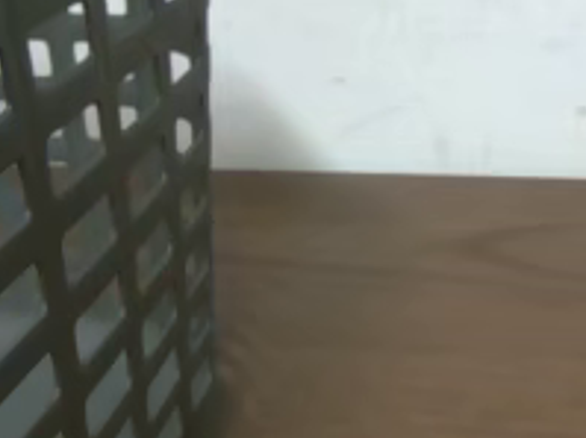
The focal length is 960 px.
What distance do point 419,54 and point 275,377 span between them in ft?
0.809

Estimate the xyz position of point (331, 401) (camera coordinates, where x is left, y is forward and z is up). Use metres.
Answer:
(-0.017, 0.405, -0.078)

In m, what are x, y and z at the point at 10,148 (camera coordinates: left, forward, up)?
(0.054, 0.202, 0.013)

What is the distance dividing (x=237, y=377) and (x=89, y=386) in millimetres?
187

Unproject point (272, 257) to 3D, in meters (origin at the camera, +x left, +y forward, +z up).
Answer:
(0.009, 0.528, -0.022)

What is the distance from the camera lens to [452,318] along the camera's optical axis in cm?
45.5

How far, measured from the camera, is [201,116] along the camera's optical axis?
1.031 ft

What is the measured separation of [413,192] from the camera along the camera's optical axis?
1.937 feet

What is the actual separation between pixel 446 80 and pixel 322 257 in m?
0.144

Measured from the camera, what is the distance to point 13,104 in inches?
7.94

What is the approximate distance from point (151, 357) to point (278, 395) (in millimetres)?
133

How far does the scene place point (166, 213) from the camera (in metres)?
0.291

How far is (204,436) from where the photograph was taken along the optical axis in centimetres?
37.2

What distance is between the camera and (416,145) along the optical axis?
607mm

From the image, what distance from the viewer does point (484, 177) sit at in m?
0.601

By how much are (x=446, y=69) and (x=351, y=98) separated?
0.201 feet

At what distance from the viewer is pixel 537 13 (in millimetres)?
556

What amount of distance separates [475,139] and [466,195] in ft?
0.131
